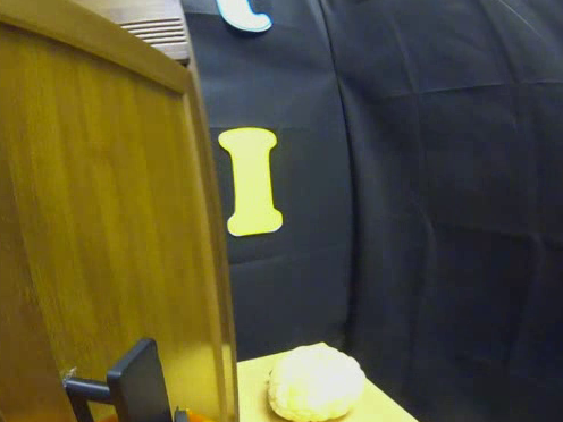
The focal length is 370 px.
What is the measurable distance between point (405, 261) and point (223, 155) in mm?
638

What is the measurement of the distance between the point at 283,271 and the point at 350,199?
0.352m

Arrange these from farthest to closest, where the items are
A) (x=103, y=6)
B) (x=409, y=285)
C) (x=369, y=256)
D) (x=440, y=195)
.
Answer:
(x=369, y=256), (x=409, y=285), (x=440, y=195), (x=103, y=6)

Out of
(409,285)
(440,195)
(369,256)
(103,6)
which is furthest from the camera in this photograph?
(369,256)

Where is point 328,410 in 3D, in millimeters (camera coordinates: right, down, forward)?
(113, 381, 554)

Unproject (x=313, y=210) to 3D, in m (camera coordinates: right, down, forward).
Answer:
(0.102, -0.003, 1.133)

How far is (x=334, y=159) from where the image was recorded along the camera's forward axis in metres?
1.159

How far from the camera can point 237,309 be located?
1.038 m

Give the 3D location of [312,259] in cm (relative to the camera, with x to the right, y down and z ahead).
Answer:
(10.3, 16.8, 114.9)

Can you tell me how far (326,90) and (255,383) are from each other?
98.3 cm

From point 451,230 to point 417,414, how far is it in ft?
2.198

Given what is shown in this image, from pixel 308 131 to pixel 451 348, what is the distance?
0.834 m

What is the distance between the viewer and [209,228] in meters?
0.347

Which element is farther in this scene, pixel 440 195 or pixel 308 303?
pixel 308 303

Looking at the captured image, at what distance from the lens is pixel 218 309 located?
35.5 centimetres

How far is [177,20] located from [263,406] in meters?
0.736

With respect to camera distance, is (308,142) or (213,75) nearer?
(213,75)

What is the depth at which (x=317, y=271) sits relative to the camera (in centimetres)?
116.4

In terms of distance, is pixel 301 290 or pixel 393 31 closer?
pixel 393 31

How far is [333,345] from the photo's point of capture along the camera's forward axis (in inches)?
49.19

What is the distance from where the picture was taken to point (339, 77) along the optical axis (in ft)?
3.806

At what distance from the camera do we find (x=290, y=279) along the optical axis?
111.6cm

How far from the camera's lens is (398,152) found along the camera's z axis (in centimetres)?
103.6
